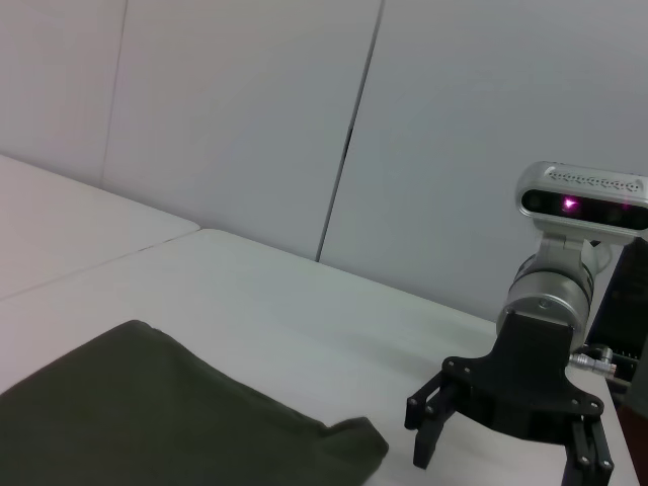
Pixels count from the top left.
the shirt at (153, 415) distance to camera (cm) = 46
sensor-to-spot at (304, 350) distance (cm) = 63
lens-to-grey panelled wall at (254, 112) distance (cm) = 92
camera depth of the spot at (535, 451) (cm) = 55
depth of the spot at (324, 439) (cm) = 48
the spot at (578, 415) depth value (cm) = 38
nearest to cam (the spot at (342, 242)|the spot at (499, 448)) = spot at (499, 448)
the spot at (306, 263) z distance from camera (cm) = 91
